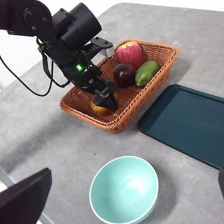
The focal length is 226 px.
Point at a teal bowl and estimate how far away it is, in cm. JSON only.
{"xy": [124, 190], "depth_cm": 43.0}
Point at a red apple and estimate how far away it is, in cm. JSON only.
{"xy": [130, 53], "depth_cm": 59.6}
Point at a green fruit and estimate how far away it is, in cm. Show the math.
Pixel: (147, 73)
Edge pixels: (135, 83), (157, 62)
Size in pixels = √((157 − 135)² + (83 − 62)²) = 30 px
True size ≈ 7.5 cm
Depth = focal length × true size ÷ size in pixels = 226 × 7.5 ÷ 30 = 56.5 cm
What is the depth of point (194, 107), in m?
0.519
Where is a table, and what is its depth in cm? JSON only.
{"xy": [221, 41], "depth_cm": 65.3}
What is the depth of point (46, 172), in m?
0.118
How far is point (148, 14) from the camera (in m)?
0.865
